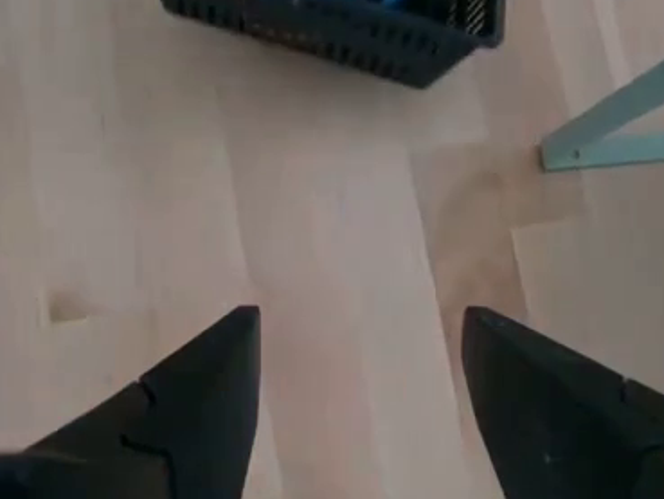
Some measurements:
Input: How would the gripper need to translate, in its own coordinates, for its tips to touch the black basket at (402,44)? Use a full sentence.
Output: To land the fingertips on the black basket at (402,44), translate the gripper 2.7 cm right, 4.3 cm up and 17.2 cm forward.
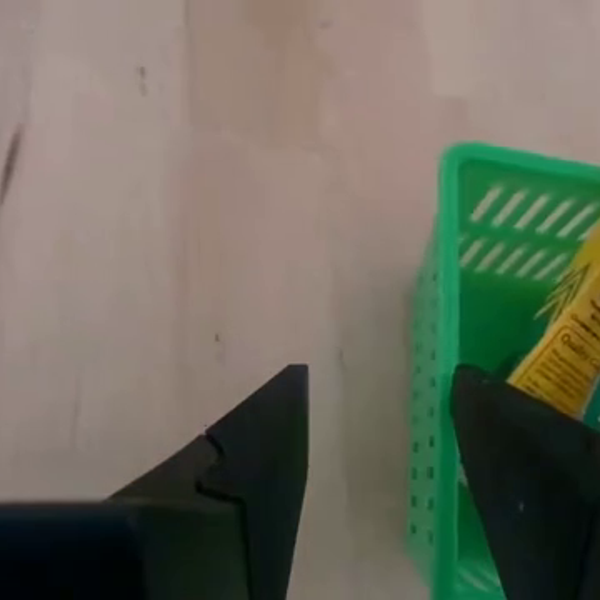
Input: How would the gripper need to translate, in its own coordinates, for its tips to touch the green basket at (524,200)? Use a full sentence.
Output: To land the fingertips on the green basket at (524,200), translate the gripper 3.8 cm right, 2.9 cm up and 4.7 cm forward.
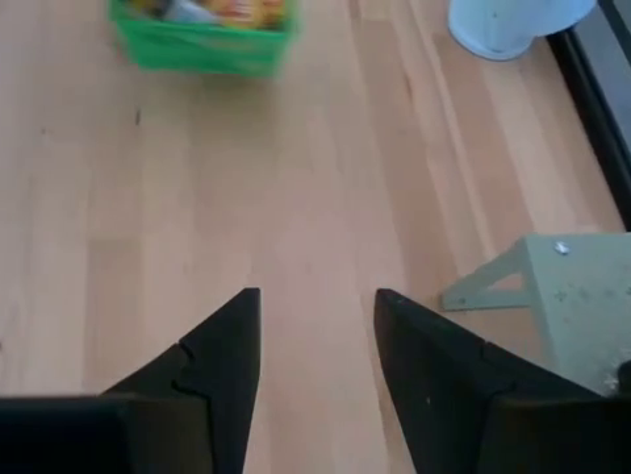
Input: How would the gripper need to translate, in its own coordinates, for its tips to touch the green basket at (201,48)? Use a full sentence.
Output: To land the fingertips on the green basket at (201,48), translate the gripper 8.7 cm left, 7.9 cm up and 33.4 cm forward.
